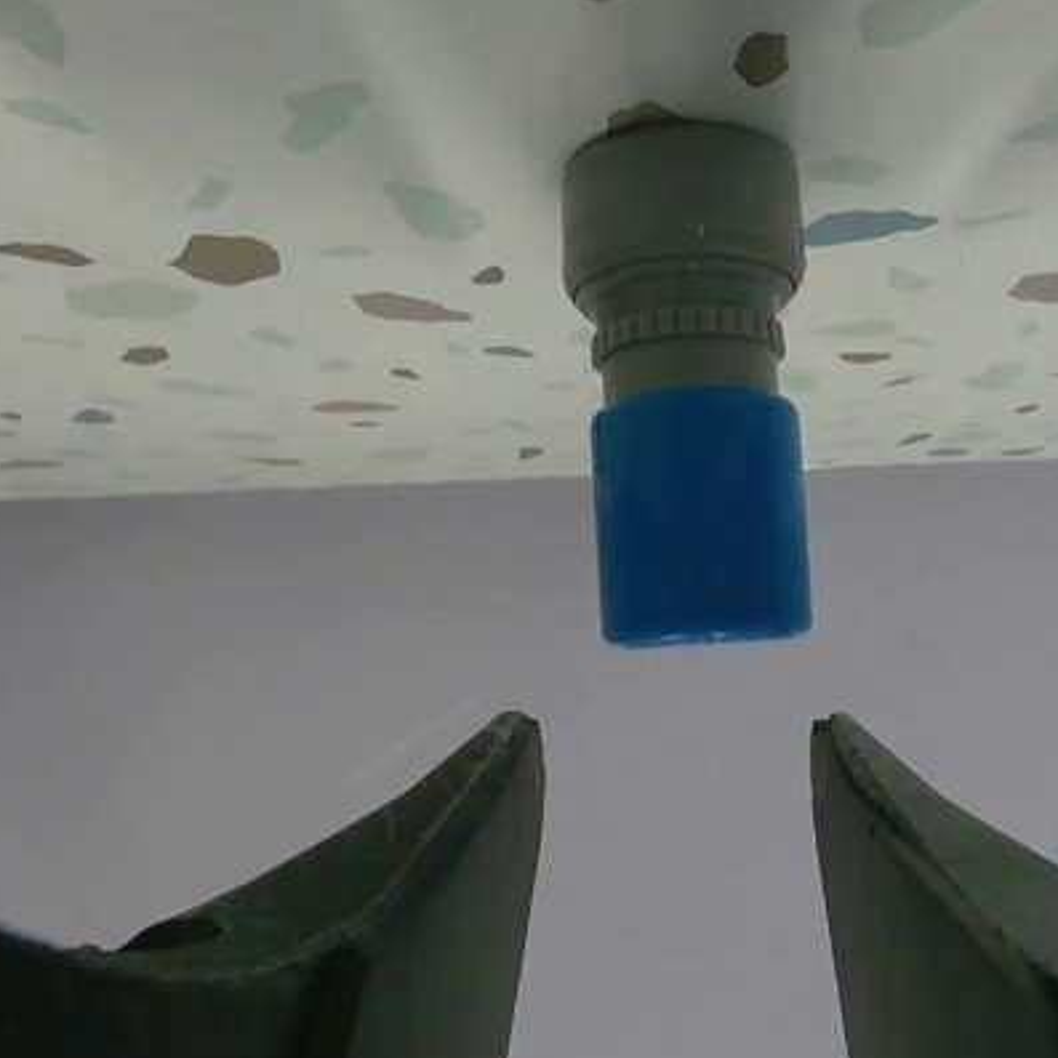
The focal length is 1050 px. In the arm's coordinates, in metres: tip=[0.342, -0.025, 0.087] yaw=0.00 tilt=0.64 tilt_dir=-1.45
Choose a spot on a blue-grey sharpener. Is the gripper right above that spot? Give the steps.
Blue-grey sharpener: at (688, 414)
Going straight down, the gripper lands at: (630, 206)
Offset right in the image: about 0.006 m
Offset up in the image: about 0.021 m (as if seen from straight overhead; perspective puts the point's pixel below the landing spot)
Image right, in the arm's axes = (cos(yaw), sin(yaw)) = (cos(0.00), sin(0.00)) = (1.000, 0.000)
Image up, in the arm's axes = (-sin(yaw), cos(yaw)) = (0.000, 1.000)
Move = offset right * image right + offset up * image up = 0.006 * (1.000, 0.000) + 0.021 * (0.000, 1.000) = (0.006, 0.021) m
New position = tip + move = (0.342, -0.025) + (0.006, 0.021) = (0.348, -0.004) m
Distance to move = sqrt(0.006^2 + 0.021^2) = 0.022 m
Lined up (within 0.02 m)? 0.022 >= 0.02, so no
